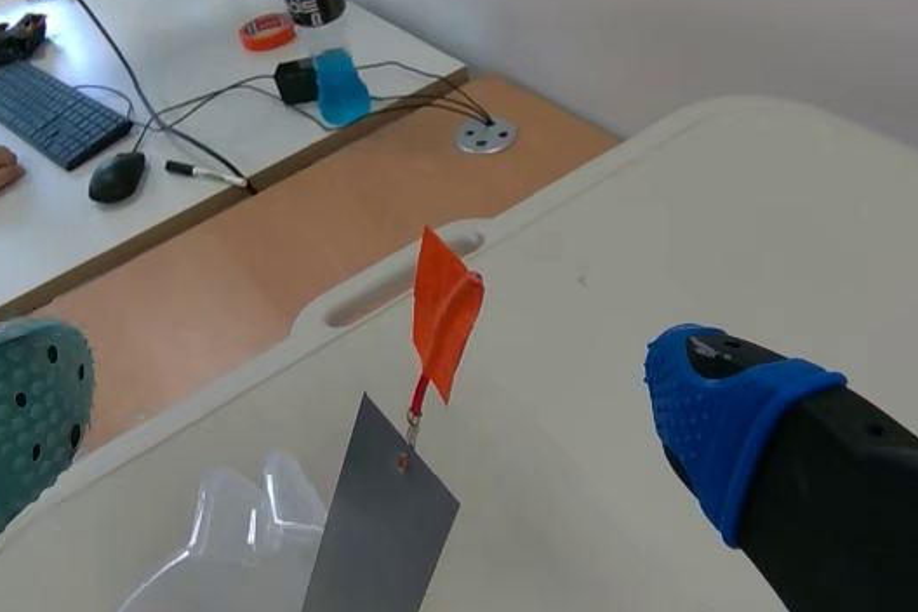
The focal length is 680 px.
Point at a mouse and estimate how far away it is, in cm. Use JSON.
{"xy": [115, 179], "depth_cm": 85.8}
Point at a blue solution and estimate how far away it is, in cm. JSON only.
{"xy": [343, 93], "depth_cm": 87.1}
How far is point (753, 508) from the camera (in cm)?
9.1
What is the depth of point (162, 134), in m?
0.95
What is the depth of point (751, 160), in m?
0.39
